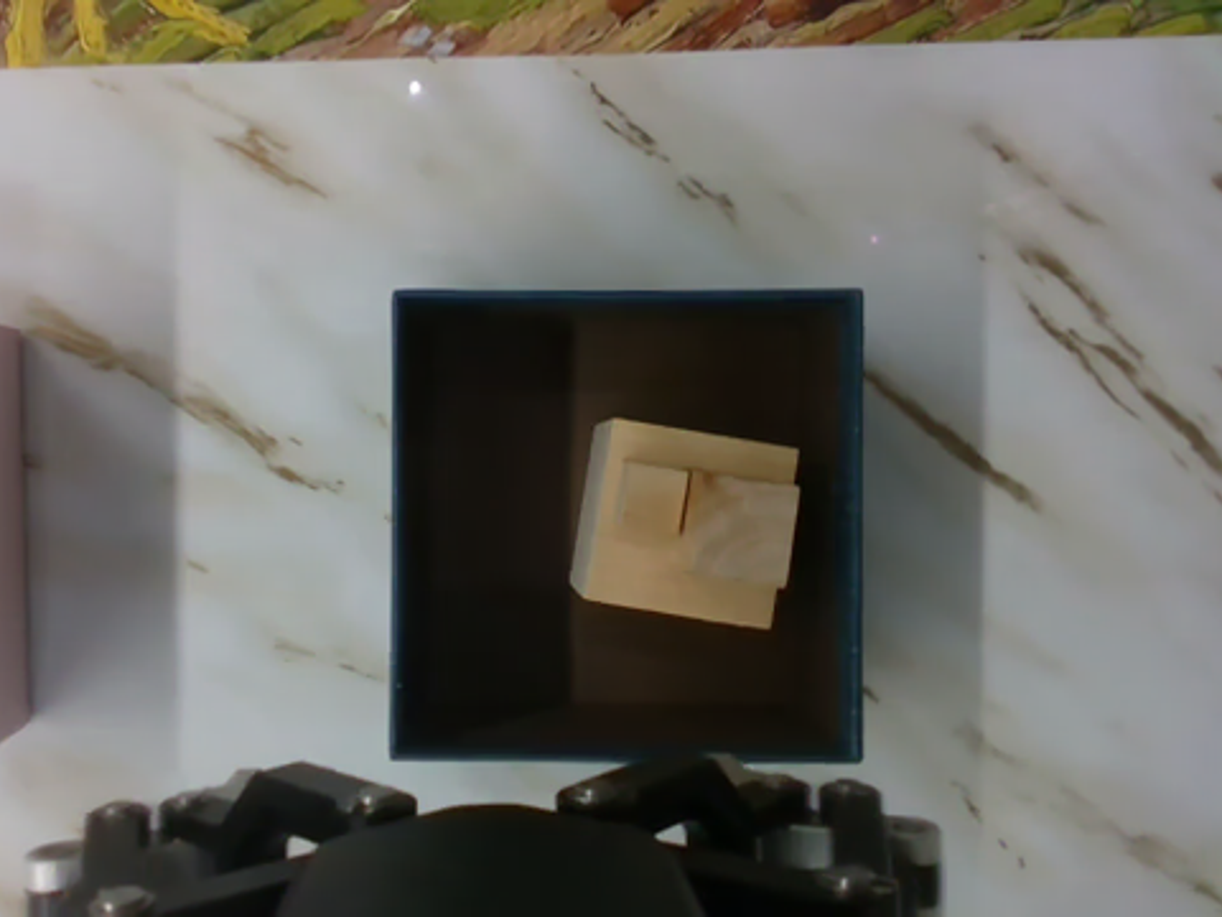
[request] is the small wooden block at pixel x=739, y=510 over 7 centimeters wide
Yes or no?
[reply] No.
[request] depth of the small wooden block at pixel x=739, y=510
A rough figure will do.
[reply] 34 centimeters.
